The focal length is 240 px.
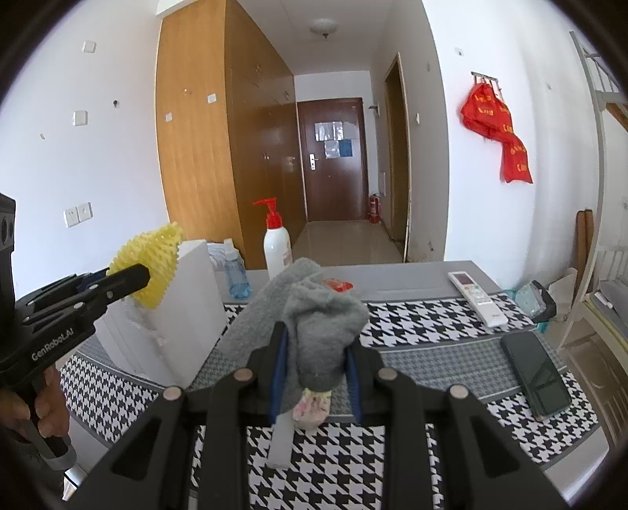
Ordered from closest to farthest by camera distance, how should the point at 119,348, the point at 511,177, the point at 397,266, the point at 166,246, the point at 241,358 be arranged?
the point at 241,358
the point at 166,246
the point at 119,348
the point at 397,266
the point at 511,177

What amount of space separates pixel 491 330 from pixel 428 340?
12.3 centimetres

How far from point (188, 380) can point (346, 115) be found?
390.5 cm

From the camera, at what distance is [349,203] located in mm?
3783

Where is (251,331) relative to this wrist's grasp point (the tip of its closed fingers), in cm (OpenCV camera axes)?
(-3.7, 0.1, 0.2)

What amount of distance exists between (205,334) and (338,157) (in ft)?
12.100

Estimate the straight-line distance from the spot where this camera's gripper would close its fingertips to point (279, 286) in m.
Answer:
0.037

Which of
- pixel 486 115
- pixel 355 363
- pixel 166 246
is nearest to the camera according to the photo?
pixel 355 363

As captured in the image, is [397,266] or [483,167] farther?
[483,167]

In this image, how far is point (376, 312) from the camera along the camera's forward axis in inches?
16.07

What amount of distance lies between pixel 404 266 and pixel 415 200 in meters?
1.479

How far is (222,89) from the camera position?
110.1 cm

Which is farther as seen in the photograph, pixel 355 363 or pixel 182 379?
pixel 182 379

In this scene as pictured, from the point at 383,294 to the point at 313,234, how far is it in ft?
9.535

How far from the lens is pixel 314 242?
9.991 feet

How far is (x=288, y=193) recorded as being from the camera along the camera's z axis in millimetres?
2751

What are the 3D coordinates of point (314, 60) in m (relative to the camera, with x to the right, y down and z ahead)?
(0.009, -2.867, 2.422)

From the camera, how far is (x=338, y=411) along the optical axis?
0.784ft

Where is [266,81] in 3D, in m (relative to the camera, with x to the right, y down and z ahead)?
(-0.466, -1.812, 1.806)

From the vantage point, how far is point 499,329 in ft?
1.013

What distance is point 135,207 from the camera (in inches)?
45.62

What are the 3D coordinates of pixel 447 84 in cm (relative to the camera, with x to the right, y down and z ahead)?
(72.6, -99.2, 87.2)

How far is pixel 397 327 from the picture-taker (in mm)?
364

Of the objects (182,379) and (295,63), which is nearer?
(182,379)

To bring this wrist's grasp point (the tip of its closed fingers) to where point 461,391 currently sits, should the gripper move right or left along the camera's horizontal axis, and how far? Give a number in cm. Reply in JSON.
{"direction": "right", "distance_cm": 4.7}

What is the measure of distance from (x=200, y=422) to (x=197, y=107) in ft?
5.536

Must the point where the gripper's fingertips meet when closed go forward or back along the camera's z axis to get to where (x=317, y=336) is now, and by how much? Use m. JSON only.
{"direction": "back", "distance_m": 0.027}
